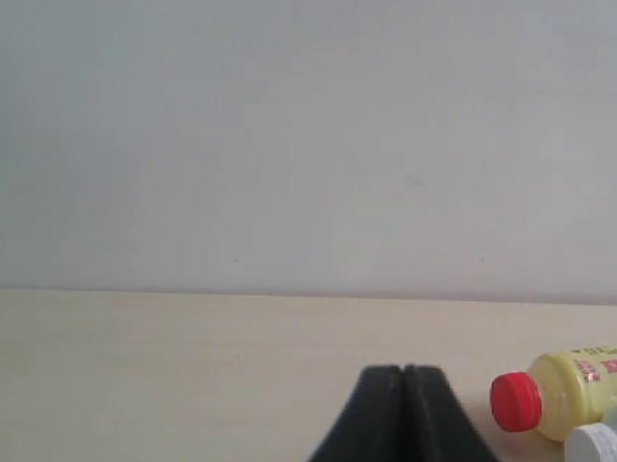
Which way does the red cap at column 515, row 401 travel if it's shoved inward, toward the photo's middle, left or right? Left.
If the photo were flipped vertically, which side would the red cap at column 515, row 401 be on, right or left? Right.
